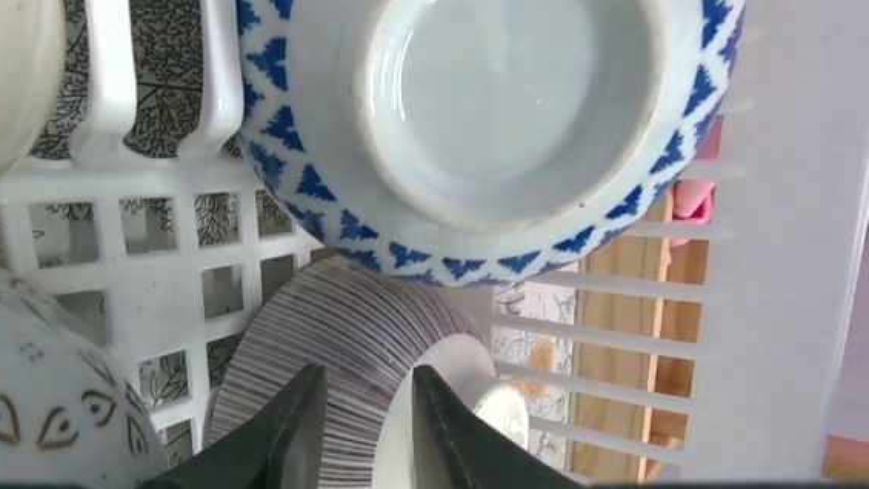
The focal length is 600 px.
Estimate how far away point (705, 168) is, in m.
0.186
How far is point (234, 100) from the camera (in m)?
0.099
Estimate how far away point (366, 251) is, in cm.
11.8
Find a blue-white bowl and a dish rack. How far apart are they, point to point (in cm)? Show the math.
Blue-white bowl: at (477, 97), depth ≈ 8.7 cm
Dish rack: at (785, 232), depth ≈ 17.7 cm
Offset across the image ≈ 10.8 cm
Depth offset = 17.7 − 8.7 = 9.0 cm
Distance = √(offset across the image² + depth offset²) = √(10.8² + 9.0²) = 14.1 cm
